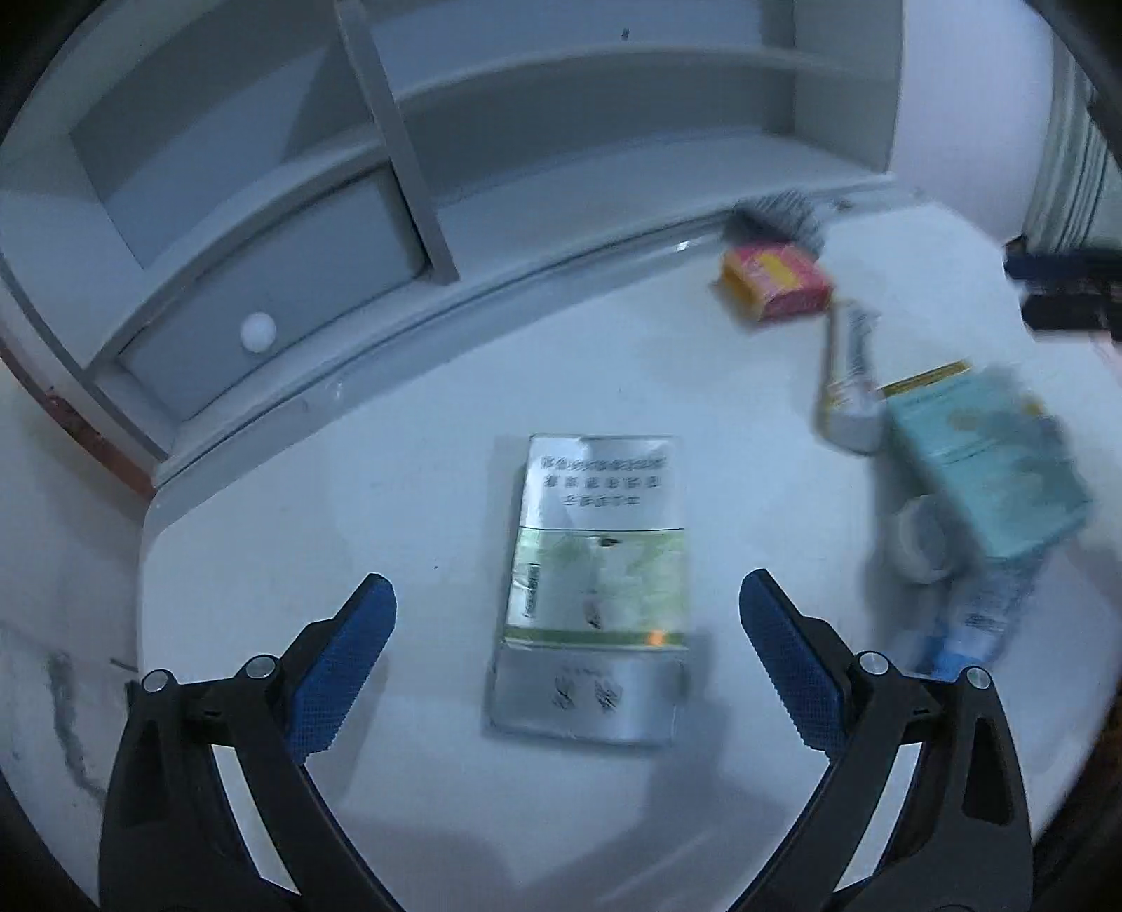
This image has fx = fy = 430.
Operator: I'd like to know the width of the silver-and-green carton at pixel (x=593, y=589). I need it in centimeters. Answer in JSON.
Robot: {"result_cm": 5.5}
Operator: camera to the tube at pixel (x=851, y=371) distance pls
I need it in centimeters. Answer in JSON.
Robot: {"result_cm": 15.5}
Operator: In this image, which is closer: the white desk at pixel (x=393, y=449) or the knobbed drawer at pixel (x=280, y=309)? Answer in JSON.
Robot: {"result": "white desk"}
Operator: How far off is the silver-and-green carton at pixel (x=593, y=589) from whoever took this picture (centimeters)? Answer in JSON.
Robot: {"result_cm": 12.2}
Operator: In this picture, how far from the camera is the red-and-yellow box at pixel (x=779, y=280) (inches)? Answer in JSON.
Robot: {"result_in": 6.9}
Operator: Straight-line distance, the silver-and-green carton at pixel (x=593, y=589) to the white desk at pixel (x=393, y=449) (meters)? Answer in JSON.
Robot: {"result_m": 0.107}
